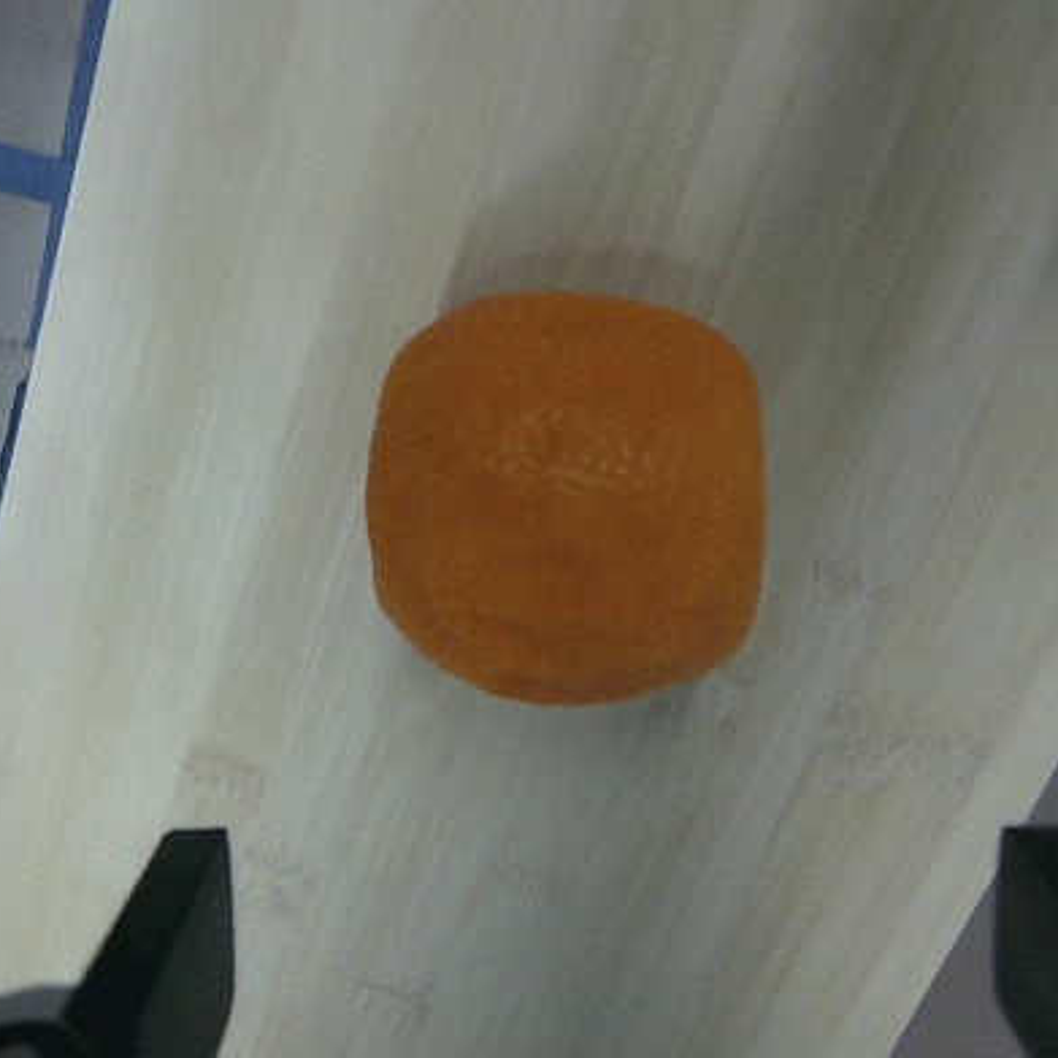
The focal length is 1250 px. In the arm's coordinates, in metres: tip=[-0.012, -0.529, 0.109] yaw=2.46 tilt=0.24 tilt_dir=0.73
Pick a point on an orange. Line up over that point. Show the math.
Orange: at (566, 442)
Going straight down, the gripper lands at: (592, 687)
Offset right in the picture ≈ -0.004 m
Offset up in the picture ≈ 0.040 m
Picture right, in the arm's axes = (cos(yaw), sin(yaw)) = (cos(2.46), sin(2.46)) = (-0.777, 0.630)
Picture up, in the arm's axes = (-sin(yaw), cos(yaw)) = (-0.630, -0.777)
Move = offset right × picture right + offset up × picture up = -0.004 × (-0.777, 0.630) + 0.040 × (-0.630, -0.777) = (-0.022, -0.034) m
New position = tip + move = (-0.012, -0.529) + (-0.022, -0.034) = (-0.034, -0.563) m
Length of the move = √((-0.022)² + (-0.034)²) = 0.040 m
Lined up already (within 0.02 m)? 0.040 ≥ 0.02, so no
